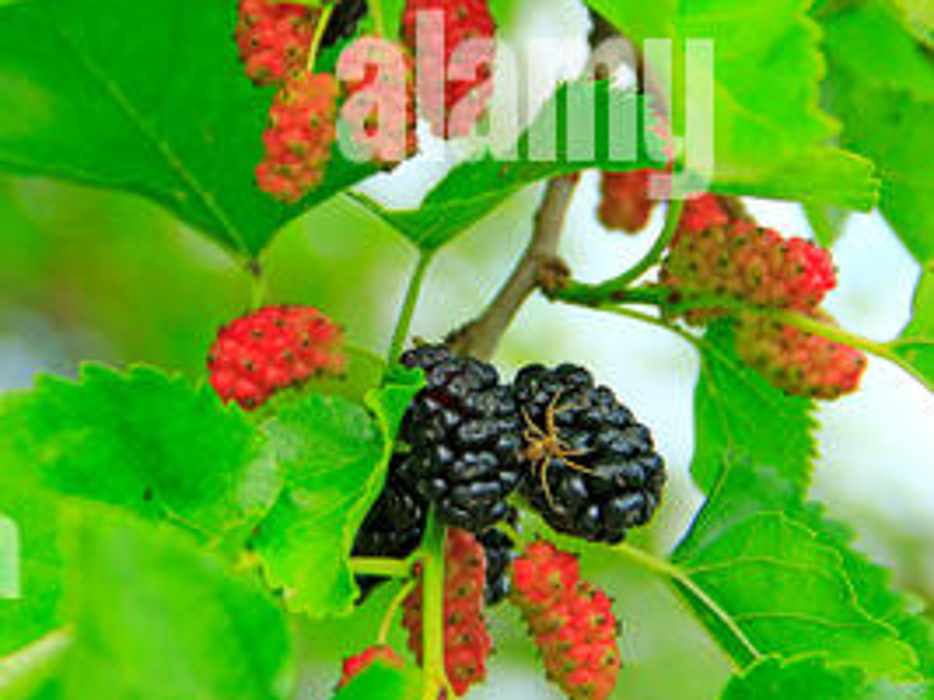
(1) Distance from camera to the red unripe mulberry near (456, 614): does it exceed 20 cm?
Solution: Yep.
(2) Camera distance of the black ripe mulberry near (463, 439)?
Solution: Around 32.8 cm.
(3) Depth reading at the pink unripe mulberry near (568, 621)?
Solution: Around 34.5 cm.
(4) Please tell me the depth of the surface at (732, 565) as seen from the camera.
Solution: Around 36.6 cm.
